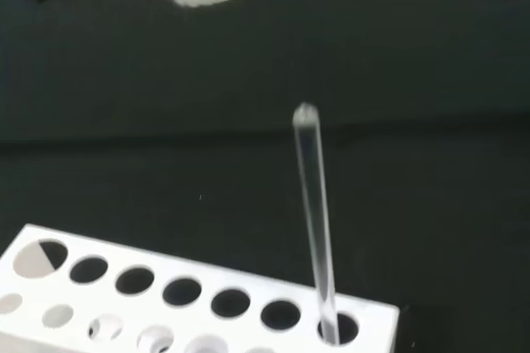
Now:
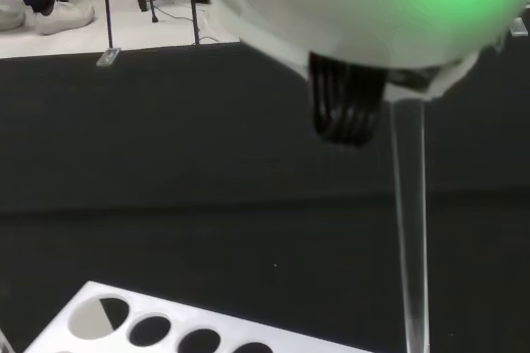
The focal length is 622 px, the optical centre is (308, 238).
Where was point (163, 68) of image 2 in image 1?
out of view
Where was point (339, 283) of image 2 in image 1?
[261, 216]
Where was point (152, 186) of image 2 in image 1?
[77, 123]
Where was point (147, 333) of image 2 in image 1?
[86, 272]
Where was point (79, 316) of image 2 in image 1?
[22, 259]
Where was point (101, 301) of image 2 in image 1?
[41, 245]
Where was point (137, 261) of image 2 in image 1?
[68, 199]
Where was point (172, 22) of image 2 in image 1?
out of view
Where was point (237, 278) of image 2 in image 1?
[166, 213]
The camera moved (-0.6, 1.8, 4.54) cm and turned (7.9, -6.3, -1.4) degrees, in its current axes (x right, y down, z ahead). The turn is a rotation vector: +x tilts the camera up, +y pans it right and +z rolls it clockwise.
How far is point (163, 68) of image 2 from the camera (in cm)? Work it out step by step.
Match in image 1: out of view, so can't triangulate
Depth ~ 74.4 cm
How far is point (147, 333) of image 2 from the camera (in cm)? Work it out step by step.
Match in image 1: (86, 272)
Lens distortion: small
Without the rotation = (86, 272) rotated by (-7.9, 6.3, 1.4) degrees = (156, 352)
Disparity in y = 352 - 333 = 19 px
Pixels from centre = 352 - 238 = 114 px
Depth = (focal length * move down - pixels from centre * move ahead) / disparity = (622 * 1.8 - 114 * 4.54) / 19 = (1119.6 - 517.56) / 19 = 602.04 / 19 = 31.7 cm
